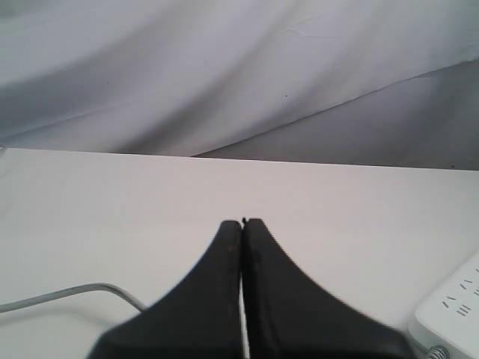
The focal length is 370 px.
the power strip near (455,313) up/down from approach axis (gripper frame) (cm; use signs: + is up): -18.2
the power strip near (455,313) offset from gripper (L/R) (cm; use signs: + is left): -20.1
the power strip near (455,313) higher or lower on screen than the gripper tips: lower
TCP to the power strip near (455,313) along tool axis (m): 0.175
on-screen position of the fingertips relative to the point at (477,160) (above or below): below
